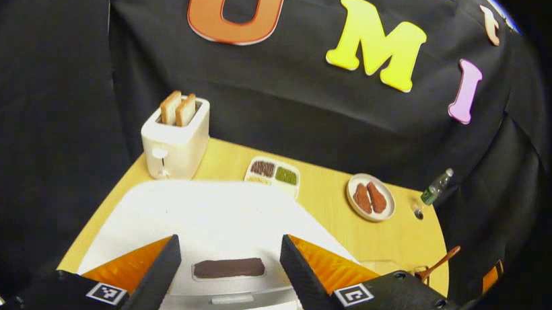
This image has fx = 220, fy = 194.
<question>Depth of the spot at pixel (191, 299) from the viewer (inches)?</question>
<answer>Approximately 4.4 in</answer>
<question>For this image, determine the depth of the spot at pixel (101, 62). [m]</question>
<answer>Approximately 0.440 m</answer>
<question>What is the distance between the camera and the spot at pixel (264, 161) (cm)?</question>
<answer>Approximately 62.6 cm</answer>
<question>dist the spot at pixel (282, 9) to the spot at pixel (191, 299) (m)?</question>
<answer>Approximately 0.705 m</answer>
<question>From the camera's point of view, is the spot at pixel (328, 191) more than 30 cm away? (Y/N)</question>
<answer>Y</answer>
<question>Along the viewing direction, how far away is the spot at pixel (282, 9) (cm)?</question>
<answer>Approximately 48.6 cm</answer>
